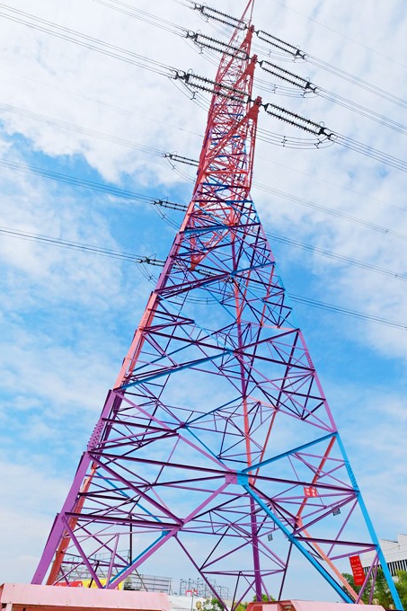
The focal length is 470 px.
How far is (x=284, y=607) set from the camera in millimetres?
8497

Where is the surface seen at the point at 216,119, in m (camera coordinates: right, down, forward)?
(0.72, -9.11, 23.66)

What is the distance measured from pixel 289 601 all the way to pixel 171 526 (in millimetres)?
3844

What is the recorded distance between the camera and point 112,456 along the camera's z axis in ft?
39.0

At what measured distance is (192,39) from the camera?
20.6 meters

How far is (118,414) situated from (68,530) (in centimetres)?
365

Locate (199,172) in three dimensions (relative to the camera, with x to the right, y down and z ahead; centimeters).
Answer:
(-15, -591, 2135)

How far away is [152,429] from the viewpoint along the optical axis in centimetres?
1269

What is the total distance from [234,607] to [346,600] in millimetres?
4178

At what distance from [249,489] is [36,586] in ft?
21.8

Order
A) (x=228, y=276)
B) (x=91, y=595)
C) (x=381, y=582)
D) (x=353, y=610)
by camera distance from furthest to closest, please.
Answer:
(x=381, y=582)
(x=228, y=276)
(x=353, y=610)
(x=91, y=595)

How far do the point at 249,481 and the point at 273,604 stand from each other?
374cm

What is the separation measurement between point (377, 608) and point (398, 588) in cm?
4299

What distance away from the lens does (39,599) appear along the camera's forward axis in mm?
6369

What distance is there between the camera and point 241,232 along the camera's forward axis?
63.0 feet

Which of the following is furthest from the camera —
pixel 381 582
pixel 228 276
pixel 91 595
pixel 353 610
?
pixel 381 582

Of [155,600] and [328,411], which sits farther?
[328,411]

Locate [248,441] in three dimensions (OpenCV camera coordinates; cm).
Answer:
(165, 495, 1673)

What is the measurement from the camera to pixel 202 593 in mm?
59968

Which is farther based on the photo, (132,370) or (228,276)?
(228,276)

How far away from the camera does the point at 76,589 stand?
6.62 metres

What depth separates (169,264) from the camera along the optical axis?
56.0 ft

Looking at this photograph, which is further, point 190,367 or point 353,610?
point 190,367
